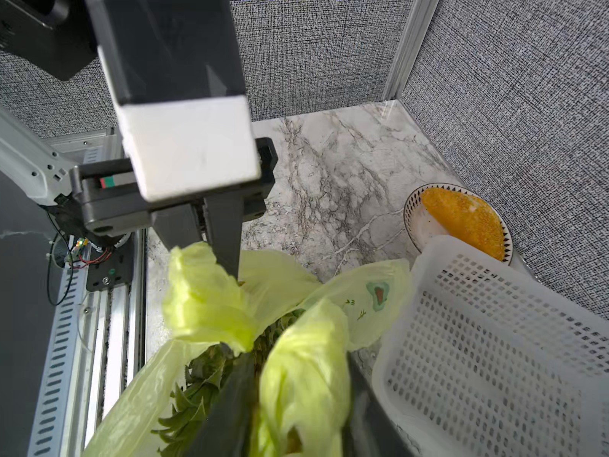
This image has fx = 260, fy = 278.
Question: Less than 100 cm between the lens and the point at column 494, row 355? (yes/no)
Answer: Yes

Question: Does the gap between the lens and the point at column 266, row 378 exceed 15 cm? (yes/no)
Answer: No

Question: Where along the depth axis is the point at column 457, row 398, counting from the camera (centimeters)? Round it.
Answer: The depth is 40 cm.

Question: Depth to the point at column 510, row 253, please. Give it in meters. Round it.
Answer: Approximately 0.50 m.

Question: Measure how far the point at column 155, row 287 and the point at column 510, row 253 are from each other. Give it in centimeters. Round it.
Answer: Roughly 67 cm in a straight line.

